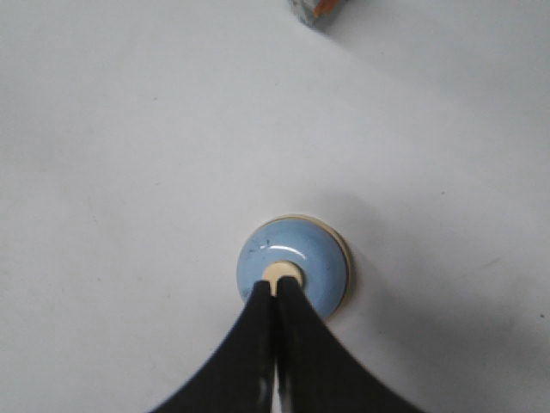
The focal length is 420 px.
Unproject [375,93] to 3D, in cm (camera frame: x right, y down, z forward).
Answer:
(5.8, -5.8, 24.0)

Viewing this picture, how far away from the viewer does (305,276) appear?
20.8cm

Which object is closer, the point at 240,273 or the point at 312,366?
the point at 312,366

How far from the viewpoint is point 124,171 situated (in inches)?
10.41

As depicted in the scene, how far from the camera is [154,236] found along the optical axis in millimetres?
260

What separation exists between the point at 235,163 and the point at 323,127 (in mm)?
56

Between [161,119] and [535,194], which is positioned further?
[161,119]

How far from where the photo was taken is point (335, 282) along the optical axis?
215mm

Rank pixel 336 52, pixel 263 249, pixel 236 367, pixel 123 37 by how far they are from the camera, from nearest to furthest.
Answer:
pixel 236 367 < pixel 263 249 < pixel 336 52 < pixel 123 37

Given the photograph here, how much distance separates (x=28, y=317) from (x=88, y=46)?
0.580 ft

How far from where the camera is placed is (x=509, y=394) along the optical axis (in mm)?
224

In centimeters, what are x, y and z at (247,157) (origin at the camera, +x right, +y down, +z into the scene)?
(-1.5, -2.4, 25.2)

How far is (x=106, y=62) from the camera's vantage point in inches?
10.56

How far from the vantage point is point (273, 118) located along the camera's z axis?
250 millimetres

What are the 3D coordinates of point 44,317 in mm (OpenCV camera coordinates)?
(-144, 76, 270)

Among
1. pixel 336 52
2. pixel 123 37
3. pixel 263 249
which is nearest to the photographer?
pixel 263 249

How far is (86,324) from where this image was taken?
0.265 m

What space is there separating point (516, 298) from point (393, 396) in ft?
0.644

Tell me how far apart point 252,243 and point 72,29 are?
0.183 m

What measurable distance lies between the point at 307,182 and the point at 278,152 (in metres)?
0.025

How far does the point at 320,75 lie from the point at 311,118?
2.5cm

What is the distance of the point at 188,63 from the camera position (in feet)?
0.850

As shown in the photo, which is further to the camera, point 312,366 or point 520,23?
point 520,23
